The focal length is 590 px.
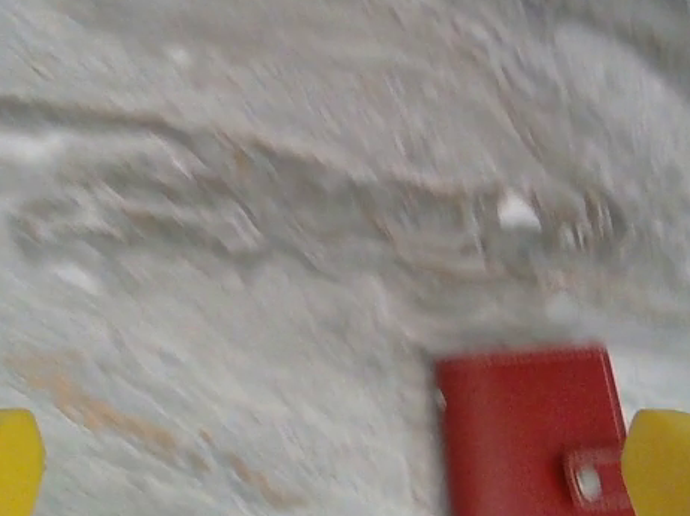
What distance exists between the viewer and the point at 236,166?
10.38 inches

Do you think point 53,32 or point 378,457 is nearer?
point 378,457

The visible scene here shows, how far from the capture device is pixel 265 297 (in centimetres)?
24.8

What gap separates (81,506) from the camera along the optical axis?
211 millimetres

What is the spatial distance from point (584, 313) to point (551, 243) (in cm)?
3.6

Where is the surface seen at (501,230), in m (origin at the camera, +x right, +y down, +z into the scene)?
(0.074, -0.013, 0.281)

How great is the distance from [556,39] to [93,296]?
0.910 feet

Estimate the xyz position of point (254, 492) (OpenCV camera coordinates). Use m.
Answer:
(-0.034, 0.088, 0.224)

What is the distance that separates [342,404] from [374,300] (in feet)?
0.151

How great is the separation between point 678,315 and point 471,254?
0.106m

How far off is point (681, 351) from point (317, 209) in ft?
0.601

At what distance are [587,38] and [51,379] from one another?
12.78 inches

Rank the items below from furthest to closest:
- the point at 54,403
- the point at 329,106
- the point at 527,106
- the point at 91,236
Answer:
the point at 527,106
the point at 329,106
the point at 91,236
the point at 54,403

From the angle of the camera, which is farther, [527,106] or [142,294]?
[527,106]

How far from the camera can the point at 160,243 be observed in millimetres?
245

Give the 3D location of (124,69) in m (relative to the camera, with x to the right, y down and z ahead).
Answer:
(-0.104, -0.089, 0.267)

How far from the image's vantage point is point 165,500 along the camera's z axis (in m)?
0.217

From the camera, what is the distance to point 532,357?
0.803ft

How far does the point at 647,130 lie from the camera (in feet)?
1.049

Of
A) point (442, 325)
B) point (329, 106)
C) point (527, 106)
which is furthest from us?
point (527, 106)

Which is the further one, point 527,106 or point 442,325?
point 527,106

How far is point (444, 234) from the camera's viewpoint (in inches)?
10.81

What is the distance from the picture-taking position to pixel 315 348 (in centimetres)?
24.6
